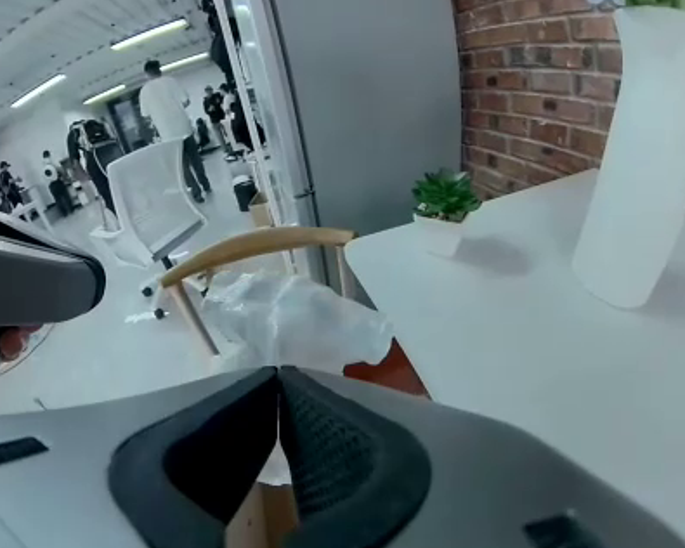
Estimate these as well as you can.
Query: Do you think pixel (x=160, y=293) or pixel (x=417, y=68) is closer to the camera? Use a full sentence.
Result: Of pixel (x=160, y=293) and pixel (x=417, y=68), the shallower in depth is pixel (x=417, y=68).
Query: How far does pixel (x=160, y=293) sit from pixel (x=293, y=179)? Use a full sentence.
Result: The Euclidean distance from pixel (x=293, y=179) to pixel (x=160, y=293) measures 1230 mm.
Query: distance from camera to pixel (x=115, y=85)? Use a full sentence.
Result: The camera is separated from pixel (x=115, y=85) by 2439 mm.
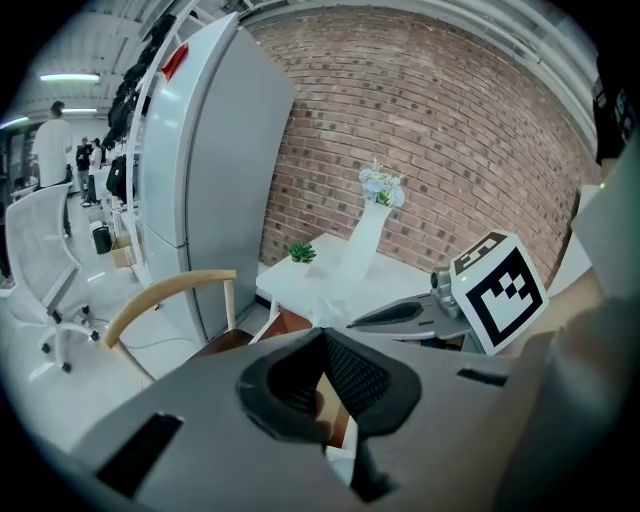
Query: Do you think pixel (x=262, y=370) or pixel (x=320, y=145) is closer to the camera? Use a full sentence.
Result: Of pixel (x=262, y=370) and pixel (x=320, y=145), the shallower in depth is pixel (x=262, y=370).
Query: How far does pixel (x=282, y=272) sit from pixel (x=347, y=297)? Use a full sentence.
Result: The Euclidean distance from pixel (x=347, y=297) to pixel (x=282, y=272) measures 182 mm.
Query: distance from camera to pixel (x=418, y=291)? Use a full sentence.
Result: The camera is separated from pixel (x=418, y=291) by 530 mm.
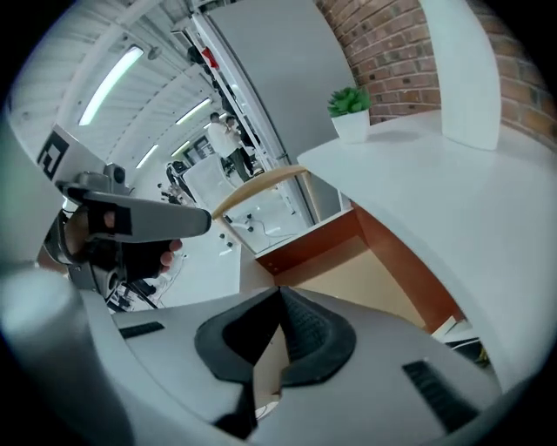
Query: Do you think pixel (x=314, y=245) or pixel (x=193, y=158) is closer to the camera? Use a full sentence.
Result: Of pixel (x=314, y=245) and pixel (x=193, y=158), the shallower in depth is pixel (x=314, y=245).
Query: How far does pixel (x=203, y=143) sit from pixel (x=314, y=245)? Use a full sentence.
Result: The Euclidean distance from pixel (x=314, y=245) to pixel (x=203, y=143) measures 4952 mm.
Query: distance from camera to pixel (x=344, y=206)? Use a full sentence.
Result: The camera is separated from pixel (x=344, y=206) by 293 mm.
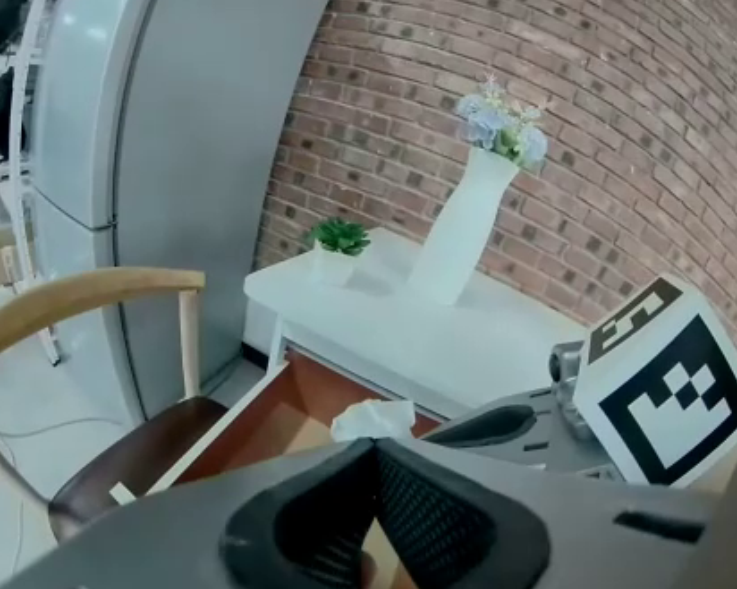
Query: Do you think pixel (x=533, y=88) or pixel (x=346, y=335) is closer to the camera? Use a full sentence.
Result: Of pixel (x=533, y=88) and pixel (x=346, y=335), the shallower in depth is pixel (x=346, y=335).
Query: How far does pixel (x=533, y=88) sit from pixel (x=303, y=462)? Use a full sentence.
Result: The Euclidean distance from pixel (x=303, y=462) to pixel (x=533, y=88) measures 935 mm.
Query: distance from camera to pixel (x=240, y=355)? Use a full sentence.
Result: The camera is separated from pixel (x=240, y=355) by 1135 mm.
